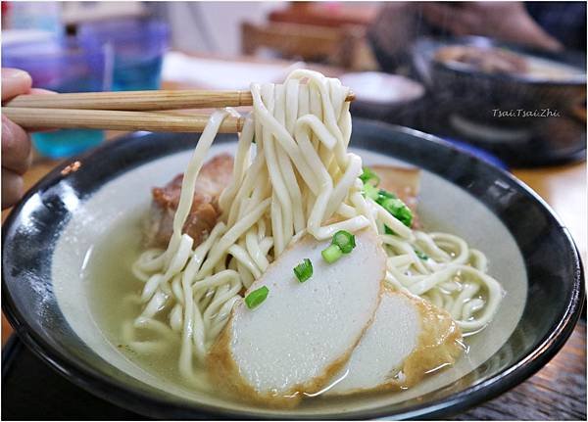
(1) Camera-to-white fish cake slice at x=300, y=323 range? Answer in a sentence.
Solution: The distance between the lens and the white fish cake slice at x=300, y=323 is 9.4 inches.
(2) depth of the point at x=64, y=62
Answer in a sentence.
Solution: From the viewpoint of this photo, the point at x=64, y=62 is 14.6 inches away.
(3) Which is nearer to us in this shot, the point at x=308, y=326 or the braised pork slice at x=199, y=208? Answer in a sentence.
Solution: When the point at x=308, y=326 and the braised pork slice at x=199, y=208 are compared by distance to the camera, the closer is the point at x=308, y=326.
(4) Is the point at x=465, y=273 nearer than 8.1 inches to the camera or not? Write 1 for yes and 0 for no.
Solution: 0
(5) Report the depth value at the point at x=240, y=240. Answer in a sentence.
Solution: The distance between the lens and the point at x=240, y=240 is 10.6 inches.
